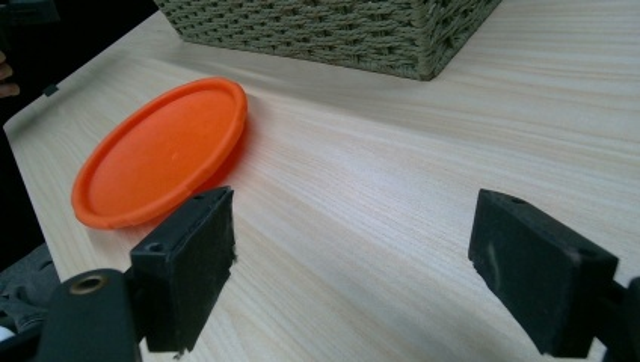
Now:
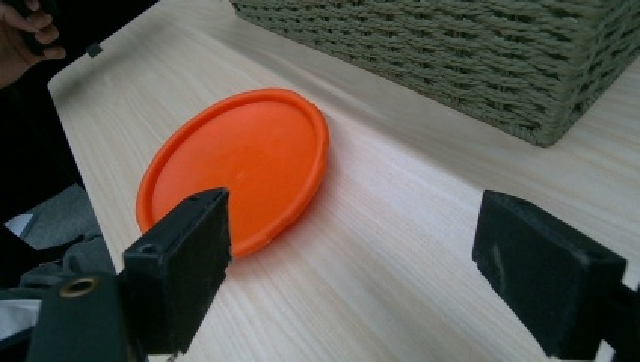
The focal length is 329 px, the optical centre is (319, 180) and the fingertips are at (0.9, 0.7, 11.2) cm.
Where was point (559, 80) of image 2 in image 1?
[412, 8]
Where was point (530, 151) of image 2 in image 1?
[418, 86]
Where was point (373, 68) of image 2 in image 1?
[290, 52]
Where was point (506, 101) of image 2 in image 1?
[387, 44]
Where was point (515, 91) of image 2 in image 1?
[391, 33]
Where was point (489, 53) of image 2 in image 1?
[362, 3]
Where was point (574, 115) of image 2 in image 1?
[448, 51]
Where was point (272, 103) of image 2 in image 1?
[203, 92]
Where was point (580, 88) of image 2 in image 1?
[437, 18]
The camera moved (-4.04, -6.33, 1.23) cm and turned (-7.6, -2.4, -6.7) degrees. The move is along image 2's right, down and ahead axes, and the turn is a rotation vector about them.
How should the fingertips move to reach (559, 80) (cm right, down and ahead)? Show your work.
In image 1: (412, 8)
Lens distortion: small
Corrected for the turn = (412, 8) rotated by (7.6, 2.4, 6.7) degrees = (460, -41)
Parallax in y = -41 − 80 = -121 px
Pixels from centre = -41 − 180 = -221 px
Depth = (focal length × move down − pixels from centre × move ahead) ÷ parallax = (329 × (-6.33) − (-221) × 1.23) ÷ (-121) = (-2082.57 − (-271.83)) ÷ (-121) = -1810.74 ÷ (-121) = 15.0 cm
Right of the camera = (x − centre x) × depth ÷ focal length = (559 − 319) × 15.0 ÷ 329 = 10.9 cm
Down from the camera = (y − centre y) × depth ÷ focal length = (80 − 180) × 15.0 ÷ 329 = -4.6 cm
From the fingertips = (right, down, depth) − fingertips = (10.9, -4.6, 15.0) − (0.9, 0.7, 11.2) = (10.0, -5.3, 3.8) cm
Would closing now pinch that exact spot? no
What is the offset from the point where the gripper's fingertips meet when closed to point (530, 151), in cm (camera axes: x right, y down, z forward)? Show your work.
In image 1: (418, 86)
Lens distortion: small
Corrected for the turn = (418, 86) rotated by (7.6, 2.4, 6.7) degrees = (452, 49)
Parallax in y = 49 − 151 = -102 px
Pixels from centre = 49 − 180 = -131 px
Depth = (focal length × move down − pixels from centre × move ahead) ÷ parallax = (329 × (-6.33) − (-131) × 1.23) ÷ (-102) = (-2082.57 − (-161.13)) ÷ (-102) = -1921.44 ÷ (-102) = 18.8 cm
Right of the camera = (x − centre x) × depth ÷ focal length = (530 − 319) × 18.8 ÷ 329 = 12.1 cm
Down from the camera = (y − centre y) × depth ÷ focal length = (151 − 180) × 18.8 ÷ 329 = -1.7 cm
From the fingertips = (right, down, depth) − fingertips = (12.1, -1.7, 18.8) − (0.9, 0.7, 11.2) = (11.2, -2.4, 7.6) cm
Would closing now pinch that exact spot? no
